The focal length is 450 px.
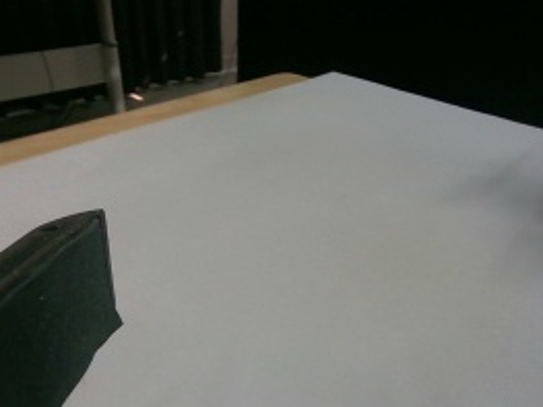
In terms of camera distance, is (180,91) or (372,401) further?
(180,91)

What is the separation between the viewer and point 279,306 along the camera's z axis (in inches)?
10.75

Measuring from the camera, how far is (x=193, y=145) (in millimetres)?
464

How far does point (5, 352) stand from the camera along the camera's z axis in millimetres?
61

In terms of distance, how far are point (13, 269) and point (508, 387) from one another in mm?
246

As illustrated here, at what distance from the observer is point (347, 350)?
9.68 inches

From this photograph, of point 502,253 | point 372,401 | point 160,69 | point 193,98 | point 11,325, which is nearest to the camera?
point 11,325

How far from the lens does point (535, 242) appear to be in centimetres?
34.3

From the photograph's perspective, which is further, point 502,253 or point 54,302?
point 502,253

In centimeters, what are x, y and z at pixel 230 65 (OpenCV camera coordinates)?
(-23.7, -80.7, 263.9)

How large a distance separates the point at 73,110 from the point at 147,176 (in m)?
1.871

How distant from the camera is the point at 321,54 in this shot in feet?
4.114

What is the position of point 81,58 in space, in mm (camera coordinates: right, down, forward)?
(-693, -529, 1671)

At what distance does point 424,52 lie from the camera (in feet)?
3.259

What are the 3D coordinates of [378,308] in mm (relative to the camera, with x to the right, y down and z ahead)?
(67, 65, 274)

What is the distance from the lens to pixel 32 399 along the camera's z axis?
0.215ft

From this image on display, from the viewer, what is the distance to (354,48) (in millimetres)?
1152

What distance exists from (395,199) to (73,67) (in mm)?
1601

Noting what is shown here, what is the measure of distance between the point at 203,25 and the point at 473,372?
8.027 feet

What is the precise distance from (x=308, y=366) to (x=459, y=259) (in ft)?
0.501

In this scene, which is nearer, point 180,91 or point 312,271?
point 312,271

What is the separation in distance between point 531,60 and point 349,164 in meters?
0.604

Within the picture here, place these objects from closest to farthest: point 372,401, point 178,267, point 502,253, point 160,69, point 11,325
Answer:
point 11,325 → point 372,401 → point 178,267 → point 502,253 → point 160,69
